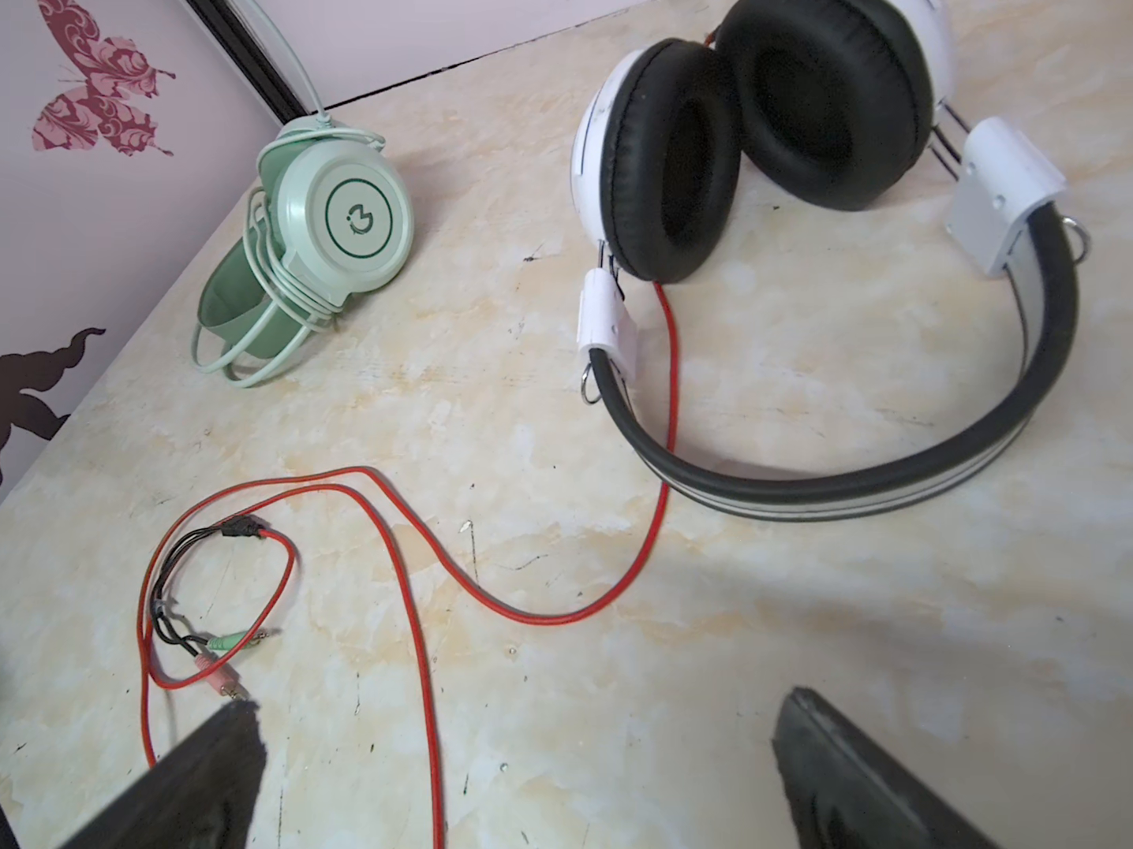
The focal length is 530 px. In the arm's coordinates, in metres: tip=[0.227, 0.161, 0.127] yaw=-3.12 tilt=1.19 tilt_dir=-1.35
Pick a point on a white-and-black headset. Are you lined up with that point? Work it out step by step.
White-and-black headset: at (821, 83)
Spot straight below the gripper: (669, 789)
Offset right in the picture ≈ 0.123 m
Offset up in the picture ≈ 0.216 m
Picture right, in the arm's axes = (cos(yaw), sin(yaw)) = (cos(-3.12), sin(-3.12)) = (-1.000, -0.022)
Picture up, in the arm's axes = (-sin(yaw), cos(yaw)) = (0.022, -1.000)
Move = offset right · picture right + offset up · picture up = 0.123 · (-1.000, -0.022) + 0.216 · (0.022, -1.000) = (-0.118, -0.219) m
Target = tip + move = (0.227, 0.161) + (-0.118, -0.219) = (0.109, -0.058) m
Length of the move = √((-0.118)² + (-0.219)²) = 0.249 m
Lined up (within 0.02 m)? 0.249 ≥ 0.02, so no
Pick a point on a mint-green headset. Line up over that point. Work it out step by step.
Mint-green headset: at (327, 234)
Spot straight below the gripper: (669, 789)
Offset right in the picture ≈ -0.166 m
Offset up in the picture ≈ 0.312 m
Picture right, in the arm's axes = (cos(yaw), sin(yaw)) = (cos(-3.12), sin(-3.12)) = (-1.000, -0.022)
Picture up, in the arm's axes = (-sin(yaw), cos(yaw)) = (0.022, -1.000)
Move = offset right · picture right + offset up · picture up = -0.166 · (-1.000, -0.022) + 0.312 · (0.022, -1.000) = (0.173, -0.308) m
Target = tip + move = (0.227, 0.161) + (0.173, -0.308) = (0.400, -0.147) m
Length of the move = √(0.173² + (-0.308)²) = 0.353 m
Lined up before moving (within 0.02 m)? 0.353 ≥ 0.02, so no
